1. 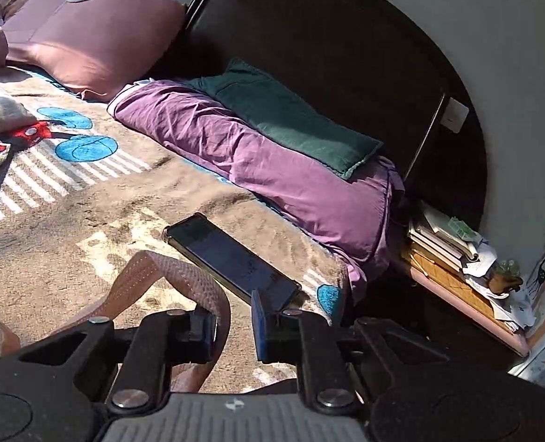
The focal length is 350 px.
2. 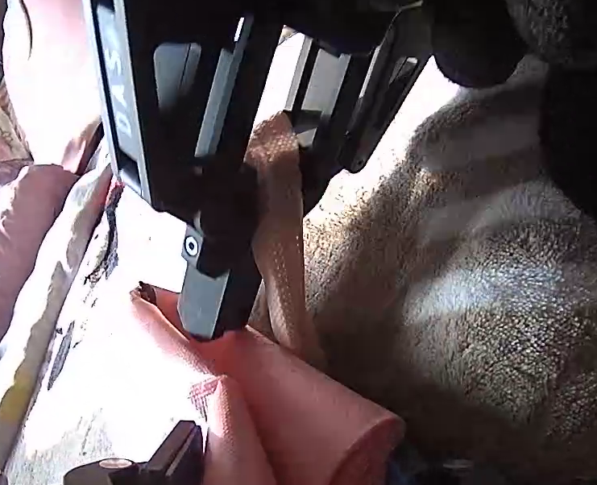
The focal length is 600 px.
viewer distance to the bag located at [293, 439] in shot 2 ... 13.5cm
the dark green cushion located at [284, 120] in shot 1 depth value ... 73.8cm
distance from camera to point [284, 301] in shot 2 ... 16.9cm
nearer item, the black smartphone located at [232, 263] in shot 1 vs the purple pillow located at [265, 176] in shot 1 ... The black smartphone
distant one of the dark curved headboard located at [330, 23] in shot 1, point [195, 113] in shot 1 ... The dark curved headboard located at [330, 23] in shot 1
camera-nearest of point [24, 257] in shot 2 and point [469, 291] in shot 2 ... Point [469, 291] in shot 2
